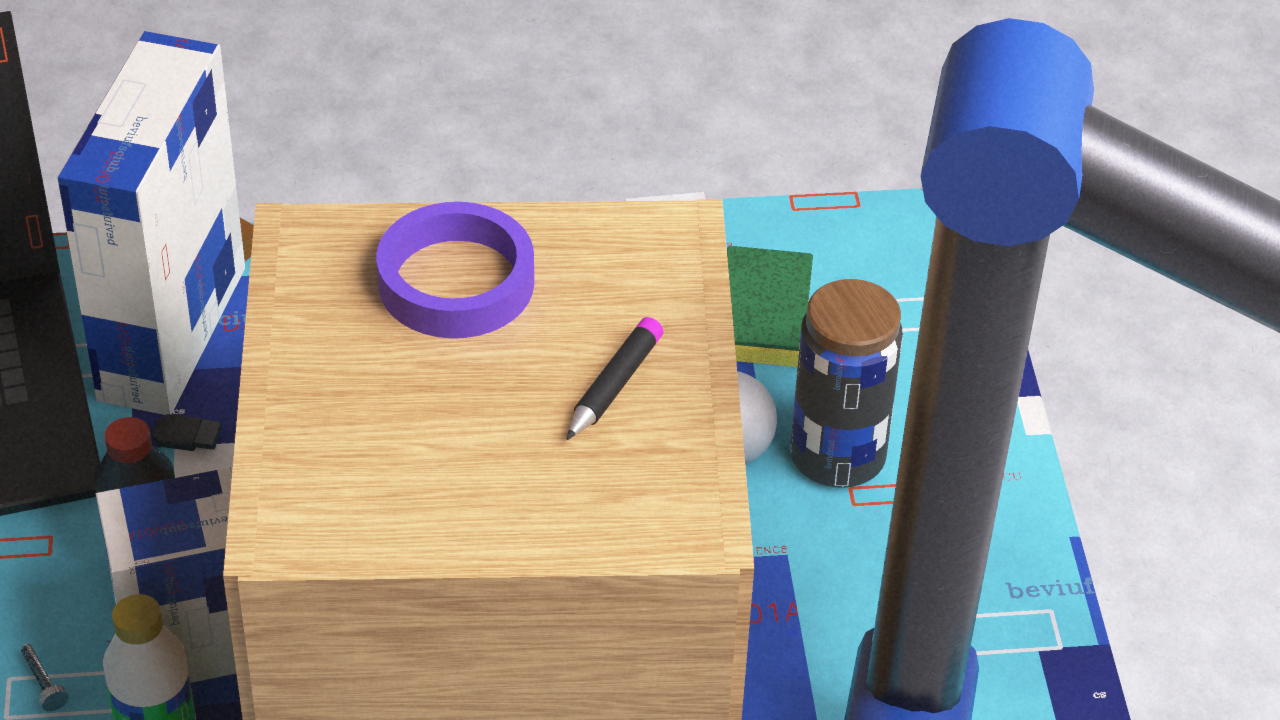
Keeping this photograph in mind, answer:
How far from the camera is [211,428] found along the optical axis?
6.613 feet

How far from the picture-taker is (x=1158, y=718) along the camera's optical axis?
2610 mm

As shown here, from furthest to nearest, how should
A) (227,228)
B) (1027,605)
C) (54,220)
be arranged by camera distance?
1. (54,220)
2. (227,228)
3. (1027,605)

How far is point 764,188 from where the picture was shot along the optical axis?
311.6 centimetres

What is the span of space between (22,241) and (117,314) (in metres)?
0.178

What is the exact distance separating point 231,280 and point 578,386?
1.817 ft

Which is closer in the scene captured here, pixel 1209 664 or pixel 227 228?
pixel 227 228

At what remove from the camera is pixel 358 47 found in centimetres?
327.2

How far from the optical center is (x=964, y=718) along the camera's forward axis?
67.65 inches

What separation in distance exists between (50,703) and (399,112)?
145.4cm

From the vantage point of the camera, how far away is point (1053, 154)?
4.394 feet

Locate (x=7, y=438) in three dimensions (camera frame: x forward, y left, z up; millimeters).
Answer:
(2001, 464, -58)

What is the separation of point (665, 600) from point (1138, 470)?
1.362m

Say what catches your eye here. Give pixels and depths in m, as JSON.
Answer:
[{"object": "sponge", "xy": [768, 303], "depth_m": 2.099}, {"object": "box", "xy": [154, 221], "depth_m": 1.918}]

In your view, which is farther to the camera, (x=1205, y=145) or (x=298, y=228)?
(x=1205, y=145)

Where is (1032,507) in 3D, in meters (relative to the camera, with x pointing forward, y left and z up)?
(1.994, -0.287, -0.108)

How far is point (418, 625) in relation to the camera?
1.571 meters

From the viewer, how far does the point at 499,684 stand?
1.614 meters
